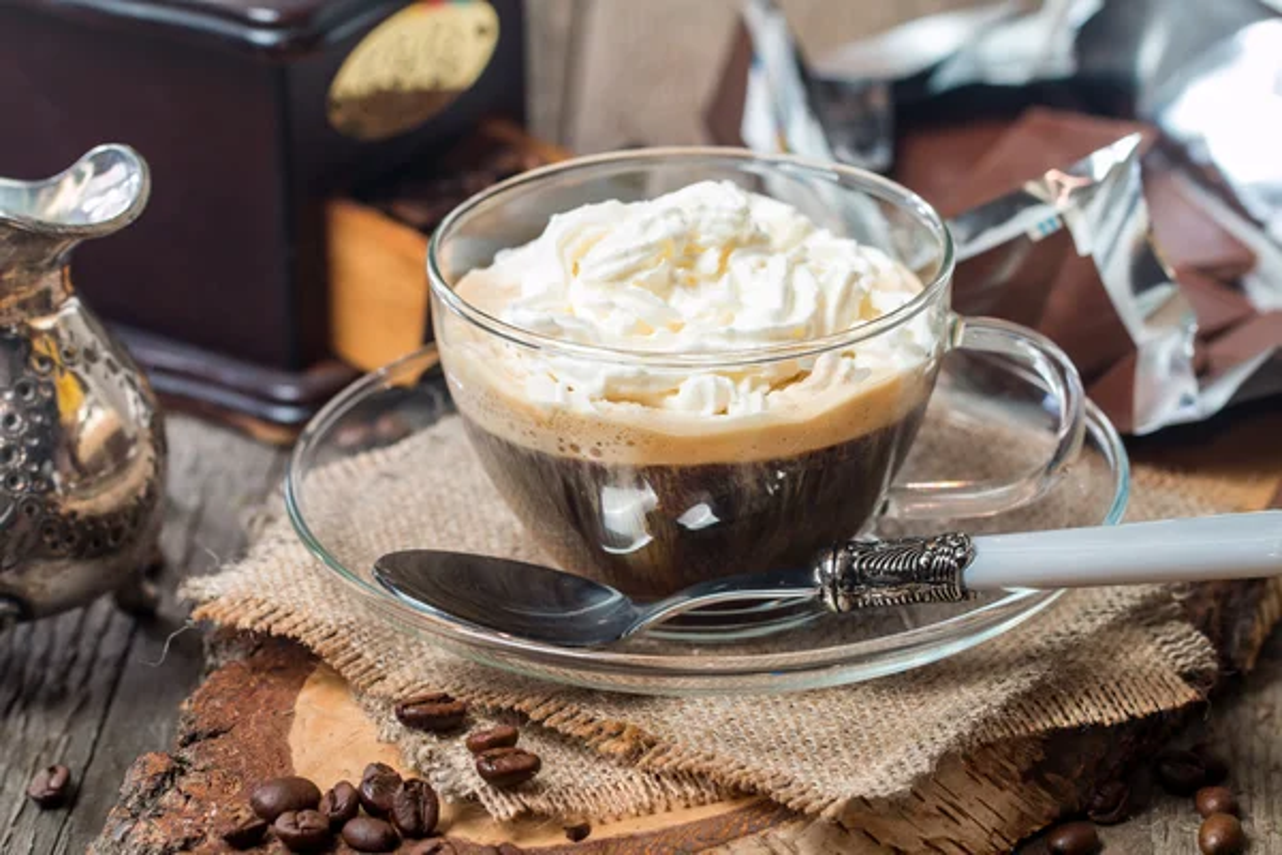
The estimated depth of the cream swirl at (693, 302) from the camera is 42.0cm.
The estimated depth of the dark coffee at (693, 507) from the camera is 41.8cm.
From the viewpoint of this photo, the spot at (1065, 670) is 42.7cm away.
